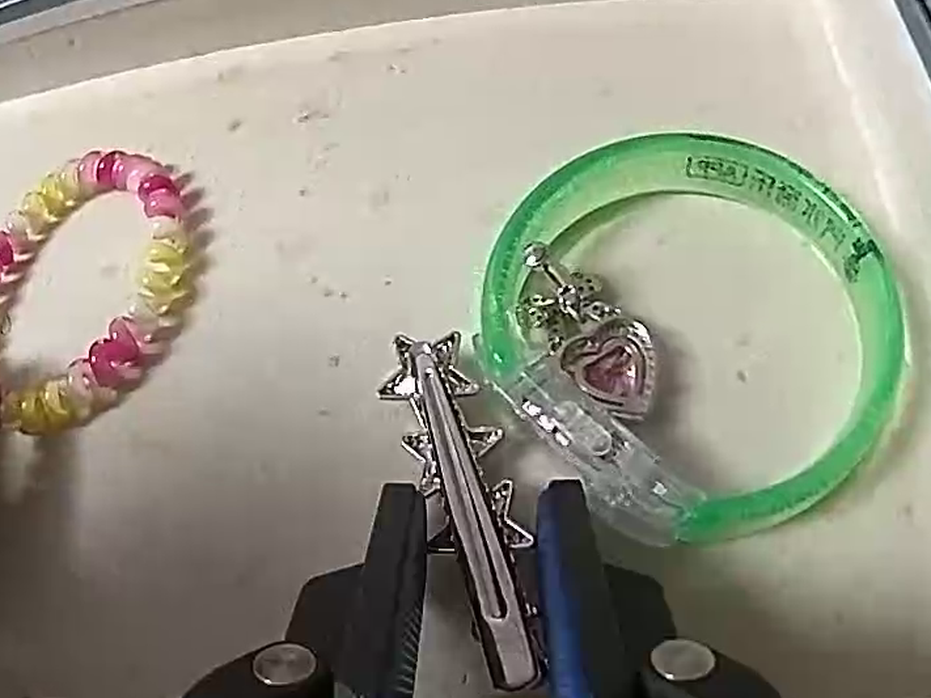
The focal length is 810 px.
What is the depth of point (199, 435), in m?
0.148
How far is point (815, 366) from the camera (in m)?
0.136
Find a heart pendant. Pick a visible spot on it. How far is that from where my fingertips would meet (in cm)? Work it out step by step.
Where the fingertips would meet: at (481, 532), depth ~ 12.9 cm
Heart pendant: at (609, 356), depth ~ 13.9 cm
Ahead = object depth - fingertip depth = 13.9 - 12.9 = 1.0 cm
Right of the fingertips ~ 2.2 cm
Down from the fingertips ~ -2.8 cm
Straight-line distance = sqrt(ahead**2 + right**2 + down**2) = sqrt(1.0**2 + 2.2**2 + (-2.8)**2) = 3.7 cm
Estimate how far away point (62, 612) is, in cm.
13.5
